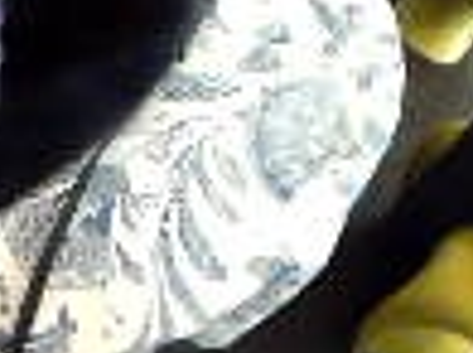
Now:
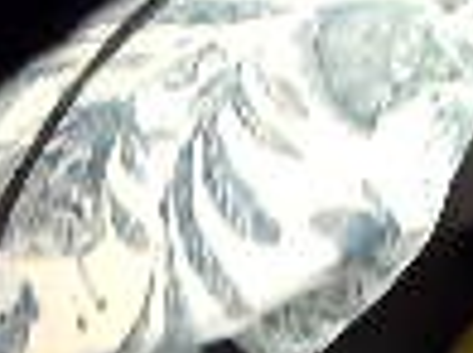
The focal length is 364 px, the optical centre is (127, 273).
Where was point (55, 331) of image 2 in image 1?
[87, 340]
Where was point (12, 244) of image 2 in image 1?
[49, 277]
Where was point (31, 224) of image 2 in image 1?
[59, 264]
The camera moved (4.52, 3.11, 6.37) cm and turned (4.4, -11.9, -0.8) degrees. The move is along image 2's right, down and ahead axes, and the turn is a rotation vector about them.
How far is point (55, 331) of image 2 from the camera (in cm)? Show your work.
Same point in image 1: (87, 340)
Lens distortion: small
Corrected for the turn = (87, 340) rotated by (-4.4, 11.9, 0.8) degrees = (162, 369)
Disparity in x = 162 - 55 = 107 px
Pixels from centre = 162 - 127 = 35 px
Depth = (focal length * move right - pixels from centre * move ahead) / disparity = (364 * 4.52 - 35 * 6.37) / 107 = (1645.28 - 222.95) / 107 = 1422.33 / 107 = 13.3 cm
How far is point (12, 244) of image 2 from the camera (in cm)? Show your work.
Same point in image 1: (49, 277)
Lens distortion: small
Corrected for the turn = (49, 277) rotated by (-4.4, 11.9, 0.8) degrees = (125, 304)
Disparity in x = 125 - 12 = 113 px
Pixels from centre = 125 - 127 = -2 px
Depth = (focal length * move right - pixels from centre * move ahead) / disparity = (364 * 4.52 - (-2) * 6.37) / 113 = (1645.28 - (-12.74)) / 113 = 1658.02 / 113 = 14.7 cm
